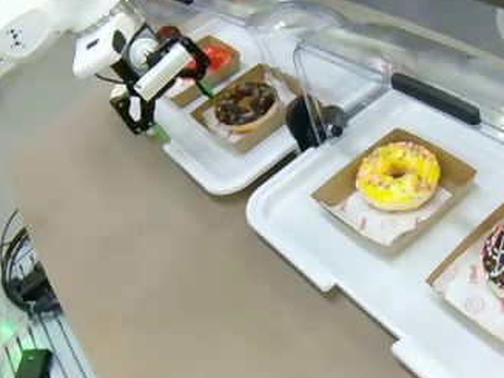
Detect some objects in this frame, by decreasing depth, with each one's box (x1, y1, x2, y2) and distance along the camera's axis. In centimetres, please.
- red frosted donut: [185, 46, 231, 73]; 87.0 cm
- chocolate donut: [214, 82, 277, 131]; 78.1 cm
- white plastic tray: [156, 20, 296, 196]; 75.2 cm
- brown cardboard tray: [191, 65, 301, 153]; 74.0 cm
- yellow frosted donut: [356, 142, 441, 211]; 62.5 cm
- brown cardboard tray: [311, 128, 478, 253]; 60.0 cm

